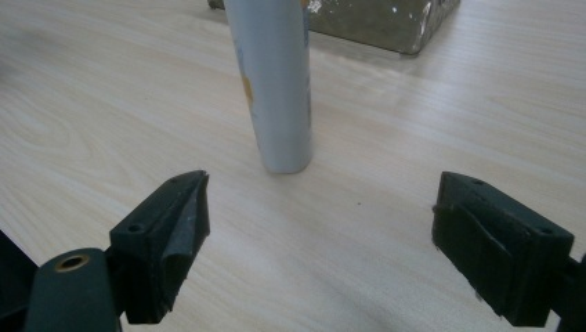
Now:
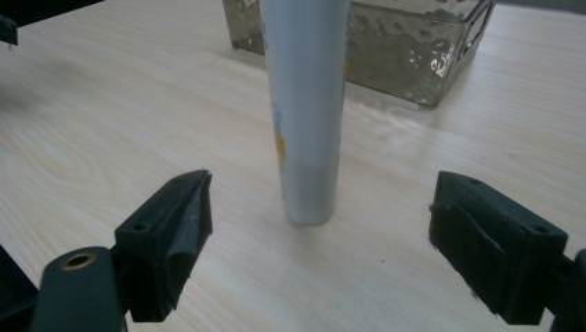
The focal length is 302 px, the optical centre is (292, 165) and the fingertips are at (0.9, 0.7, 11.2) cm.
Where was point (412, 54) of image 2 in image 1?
[391, 3]
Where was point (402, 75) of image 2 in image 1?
[382, 25]
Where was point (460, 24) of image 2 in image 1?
out of view
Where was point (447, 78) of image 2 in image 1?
[427, 23]
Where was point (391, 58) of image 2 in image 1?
[370, 8]
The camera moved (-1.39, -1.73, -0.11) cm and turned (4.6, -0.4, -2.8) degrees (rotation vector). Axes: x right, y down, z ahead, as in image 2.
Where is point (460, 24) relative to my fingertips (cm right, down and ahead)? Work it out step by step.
Match in image 1: out of view, so can't triangulate
Depth by eye ≈ 21.3 cm
Right of the camera ≈ 12.0 cm
Down from the camera ≈ -10.1 cm
From the fingertips = (right, down, depth) - fingertips = (12.0, -10.1, 21.3) - (0.9, 0.7, 11.2) = (11.1, -10.8, 10.1) cm
If I closed now, would that point be between the fingertips? no
